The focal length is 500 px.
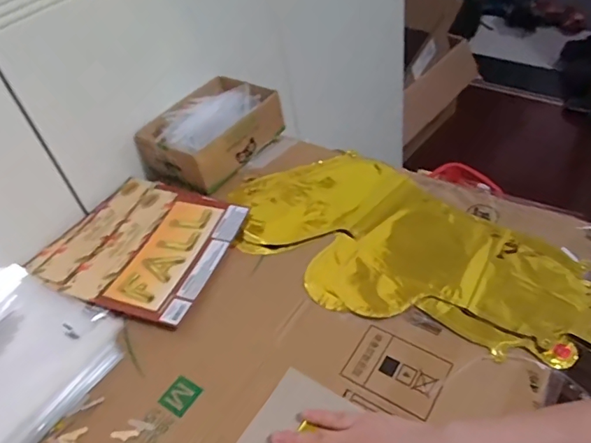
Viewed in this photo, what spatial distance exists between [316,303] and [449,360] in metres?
0.149

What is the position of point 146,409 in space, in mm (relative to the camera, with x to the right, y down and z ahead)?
(-144, 183, 487)

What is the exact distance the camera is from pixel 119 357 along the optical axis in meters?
0.527

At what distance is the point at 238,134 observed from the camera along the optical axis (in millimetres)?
716

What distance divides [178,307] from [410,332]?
9.94 inches

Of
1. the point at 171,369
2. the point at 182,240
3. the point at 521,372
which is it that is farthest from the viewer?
the point at 182,240

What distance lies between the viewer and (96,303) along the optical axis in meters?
0.569

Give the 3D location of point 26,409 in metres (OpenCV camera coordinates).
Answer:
(-0.264, 0.185, 0.497)

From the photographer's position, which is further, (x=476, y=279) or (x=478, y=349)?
(x=476, y=279)

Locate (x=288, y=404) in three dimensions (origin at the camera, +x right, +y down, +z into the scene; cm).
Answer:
(-0.7, 17.3, 47.0)

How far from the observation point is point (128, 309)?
22.08 inches

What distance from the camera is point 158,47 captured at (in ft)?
3.415

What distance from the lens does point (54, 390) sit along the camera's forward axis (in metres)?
0.507

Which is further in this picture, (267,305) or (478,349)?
(267,305)

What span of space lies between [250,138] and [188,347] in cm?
32.8

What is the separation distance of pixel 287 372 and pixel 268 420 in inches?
1.98

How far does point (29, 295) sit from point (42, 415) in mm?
158

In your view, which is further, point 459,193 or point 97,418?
point 459,193

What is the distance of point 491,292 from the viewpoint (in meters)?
0.523

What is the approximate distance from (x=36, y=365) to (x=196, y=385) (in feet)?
0.563

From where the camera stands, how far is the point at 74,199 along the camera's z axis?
0.680m

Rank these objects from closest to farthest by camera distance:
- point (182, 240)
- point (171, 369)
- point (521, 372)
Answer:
1. point (521, 372)
2. point (171, 369)
3. point (182, 240)

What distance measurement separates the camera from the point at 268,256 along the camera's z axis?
0.603 m
